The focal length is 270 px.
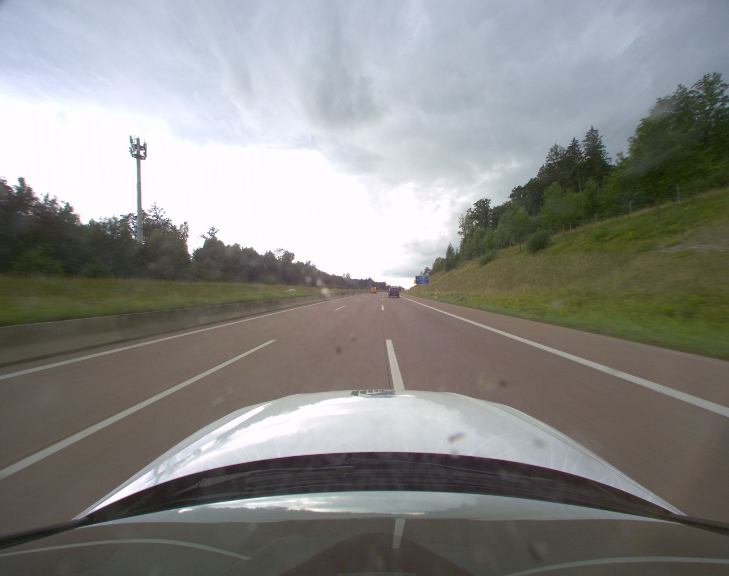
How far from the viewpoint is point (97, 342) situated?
7.59 m

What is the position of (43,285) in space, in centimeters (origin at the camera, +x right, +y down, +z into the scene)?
(-3558, -7, 2975)

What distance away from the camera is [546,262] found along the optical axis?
30.2m

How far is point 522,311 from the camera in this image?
15.9m

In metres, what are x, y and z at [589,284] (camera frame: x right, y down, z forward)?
(14.47, -0.10, 17.93)

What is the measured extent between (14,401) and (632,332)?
44.0 ft

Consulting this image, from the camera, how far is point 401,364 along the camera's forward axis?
5.50 m

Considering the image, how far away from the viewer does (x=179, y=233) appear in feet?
221

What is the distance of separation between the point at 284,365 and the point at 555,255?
3384cm

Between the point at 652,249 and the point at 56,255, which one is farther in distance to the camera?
the point at 56,255

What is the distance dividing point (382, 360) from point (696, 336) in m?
9.33

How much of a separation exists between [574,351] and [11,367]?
12.1 m

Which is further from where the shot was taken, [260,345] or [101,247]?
[101,247]

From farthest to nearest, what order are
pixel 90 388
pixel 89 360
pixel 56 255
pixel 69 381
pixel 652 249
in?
pixel 56 255 → pixel 652 249 → pixel 89 360 → pixel 69 381 → pixel 90 388

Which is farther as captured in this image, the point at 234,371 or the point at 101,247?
the point at 101,247

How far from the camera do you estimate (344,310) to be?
19.3m

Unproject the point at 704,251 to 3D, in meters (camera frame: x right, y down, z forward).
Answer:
(17.05, -1.76, 13.87)

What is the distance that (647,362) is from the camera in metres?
5.35

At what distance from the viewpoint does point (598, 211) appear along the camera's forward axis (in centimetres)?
3966

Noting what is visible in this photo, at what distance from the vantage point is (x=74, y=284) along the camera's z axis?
33399 millimetres

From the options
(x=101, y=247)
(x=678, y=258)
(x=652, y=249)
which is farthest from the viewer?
(x=101, y=247)

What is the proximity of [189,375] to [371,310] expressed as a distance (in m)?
14.4

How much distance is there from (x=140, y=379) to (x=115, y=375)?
0.76m
